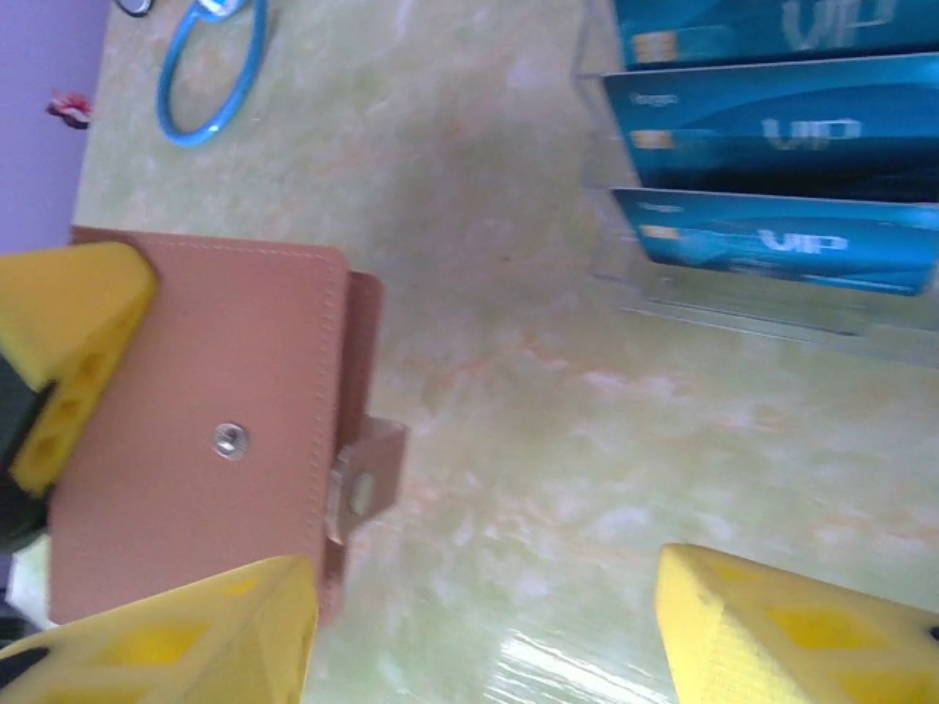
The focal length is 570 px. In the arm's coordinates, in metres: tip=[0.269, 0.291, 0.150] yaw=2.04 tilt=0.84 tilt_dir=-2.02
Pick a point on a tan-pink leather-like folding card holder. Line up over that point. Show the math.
Tan-pink leather-like folding card holder: pixel (229, 451)
Spot straight below the gripper: (700, 513)
Error right in the picture ≈ -0.077 m
Error up in the picture ≈ 0.023 m
Picture right, in the arm's axes = (cos(yaw), sin(yaw)) = (cos(2.04), sin(2.04)) = (-0.452, 0.892)
Picture up, in the arm's axes = (-sin(yaw), cos(yaw)) = (-0.892, -0.452)
Move = error right · picture right + error up · picture up = -0.077 · (-0.452, 0.892) + 0.023 · (-0.892, -0.452) = (0.014, -0.079) m
New position = tip + move = (0.269, 0.291) + (0.014, -0.079) = (0.283, 0.212) m
Length of the move = √(0.014² + (-0.079)²) = 0.080 m
Lined up before the move (within 0.02 m)? 0.080 ≥ 0.02, so no
